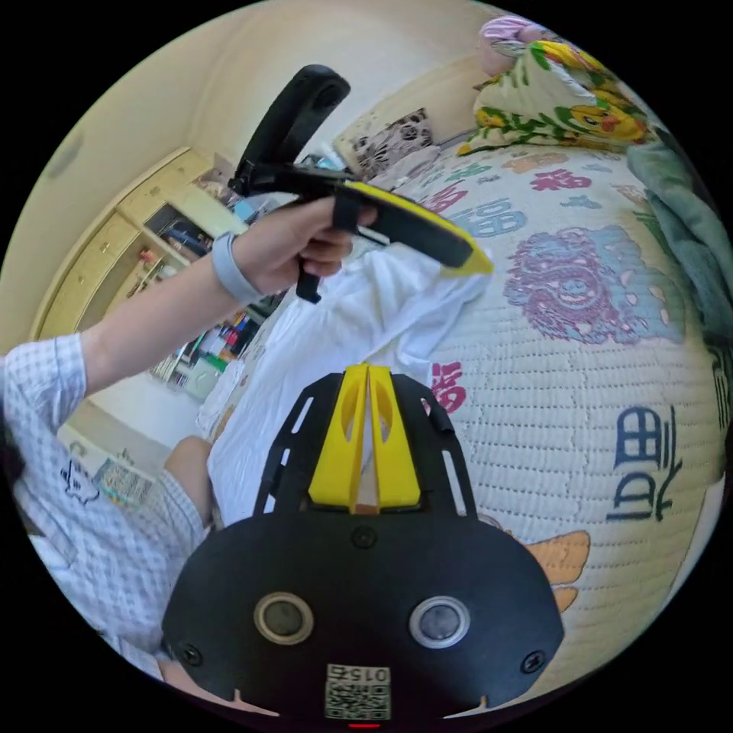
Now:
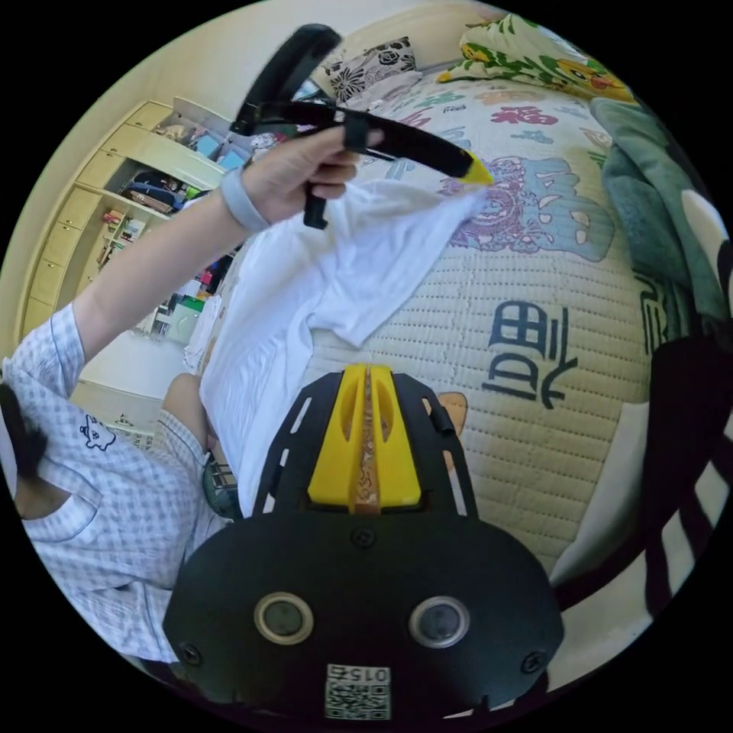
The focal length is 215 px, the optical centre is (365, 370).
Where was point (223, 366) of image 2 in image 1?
[238, 443]
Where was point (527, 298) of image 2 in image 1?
[642, 402]
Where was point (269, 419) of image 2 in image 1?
hidden
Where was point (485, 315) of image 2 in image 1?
[608, 429]
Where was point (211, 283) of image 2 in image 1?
[235, 345]
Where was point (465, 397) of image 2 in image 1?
[588, 534]
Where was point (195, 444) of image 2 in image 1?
[194, 516]
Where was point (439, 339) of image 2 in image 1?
[558, 465]
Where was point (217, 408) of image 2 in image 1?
[226, 490]
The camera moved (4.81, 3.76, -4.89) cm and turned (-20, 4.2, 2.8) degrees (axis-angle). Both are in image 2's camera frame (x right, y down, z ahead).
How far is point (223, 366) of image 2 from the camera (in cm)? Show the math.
Match in image 1: (238, 443)
Lens distortion: too large to triangulate
Depth ≈ 45.9 cm
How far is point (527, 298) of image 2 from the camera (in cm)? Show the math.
Match in image 1: (642, 402)
Lens distortion: too large to triangulate
Depth ≈ 11.9 cm
